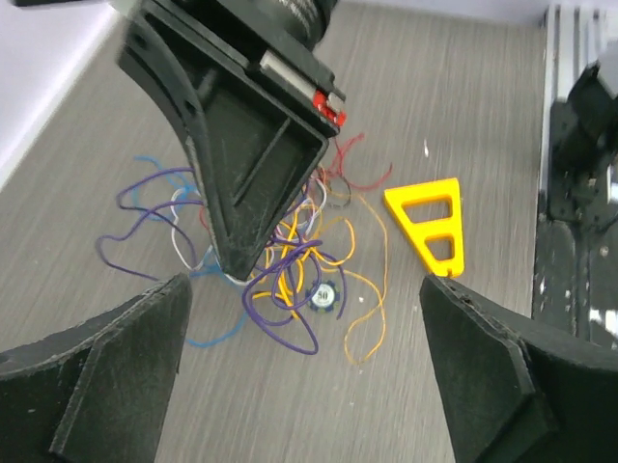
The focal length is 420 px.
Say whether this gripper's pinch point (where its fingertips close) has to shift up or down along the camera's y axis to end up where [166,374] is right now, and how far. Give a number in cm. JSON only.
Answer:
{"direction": "down", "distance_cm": 2.4}

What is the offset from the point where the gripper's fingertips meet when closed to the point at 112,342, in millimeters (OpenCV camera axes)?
(-43, 5, -59)

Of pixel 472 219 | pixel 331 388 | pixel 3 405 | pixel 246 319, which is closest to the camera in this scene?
pixel 3 405

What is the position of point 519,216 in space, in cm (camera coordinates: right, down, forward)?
(26.7, -1.9, 51.8)

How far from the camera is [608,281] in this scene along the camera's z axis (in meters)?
0.472

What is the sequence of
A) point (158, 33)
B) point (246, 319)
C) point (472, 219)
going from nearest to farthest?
point (158, 33) → point (246, 319) → point (472, 219)

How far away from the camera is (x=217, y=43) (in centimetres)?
17.8

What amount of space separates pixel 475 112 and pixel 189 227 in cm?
43.1

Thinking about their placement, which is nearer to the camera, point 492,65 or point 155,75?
point 155,75

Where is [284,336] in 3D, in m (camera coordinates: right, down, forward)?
(-0.027, 0.118, 0.470)

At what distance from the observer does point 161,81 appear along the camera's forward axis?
19.0cm

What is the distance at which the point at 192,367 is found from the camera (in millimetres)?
461

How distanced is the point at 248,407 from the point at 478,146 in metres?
0.444

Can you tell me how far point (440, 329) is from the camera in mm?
128

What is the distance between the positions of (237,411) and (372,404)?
14.2 cm

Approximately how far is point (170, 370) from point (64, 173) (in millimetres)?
564

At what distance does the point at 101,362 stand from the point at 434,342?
9.8 centimetres

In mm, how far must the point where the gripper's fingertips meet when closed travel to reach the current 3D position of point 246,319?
349

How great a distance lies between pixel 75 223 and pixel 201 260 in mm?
182

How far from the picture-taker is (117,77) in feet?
2.181

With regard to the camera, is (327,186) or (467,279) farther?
(327,186)

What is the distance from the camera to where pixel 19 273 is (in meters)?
0.523

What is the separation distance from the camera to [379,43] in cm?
66.7

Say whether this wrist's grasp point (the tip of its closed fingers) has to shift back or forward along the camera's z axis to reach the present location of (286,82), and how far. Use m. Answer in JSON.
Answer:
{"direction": "forward", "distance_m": 0.038}

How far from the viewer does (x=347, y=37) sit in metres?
0.675

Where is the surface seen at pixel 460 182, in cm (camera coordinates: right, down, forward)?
(20.0, -6.4, 54.5)

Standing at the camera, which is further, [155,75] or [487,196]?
[487,196]
